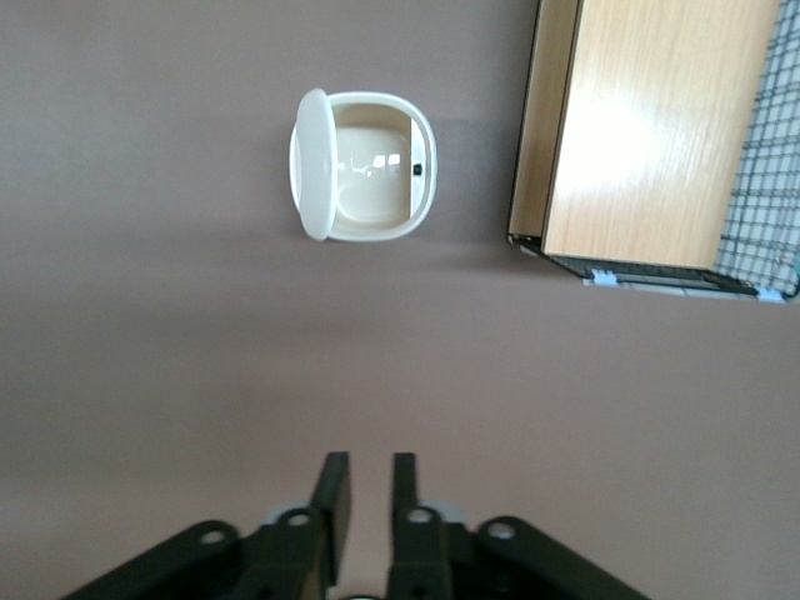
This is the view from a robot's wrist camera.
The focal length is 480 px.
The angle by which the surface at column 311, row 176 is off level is 25 degrees.
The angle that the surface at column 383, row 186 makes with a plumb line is 64 degrees.
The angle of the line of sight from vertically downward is 14 degrees.
